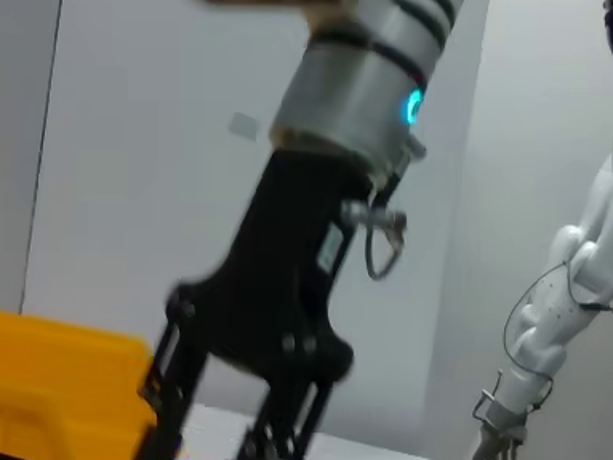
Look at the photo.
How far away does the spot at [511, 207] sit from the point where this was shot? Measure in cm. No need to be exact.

It's roughly 258 centimeters from the lens.

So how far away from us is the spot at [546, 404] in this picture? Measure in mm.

Depth: 2687 millimeters.

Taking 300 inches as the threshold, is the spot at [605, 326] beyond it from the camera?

no

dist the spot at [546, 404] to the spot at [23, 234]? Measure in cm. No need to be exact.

My estimate is 202 centimeters.

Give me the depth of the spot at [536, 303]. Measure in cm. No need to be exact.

Looks like 211 centimeters.

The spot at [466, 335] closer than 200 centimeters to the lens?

no

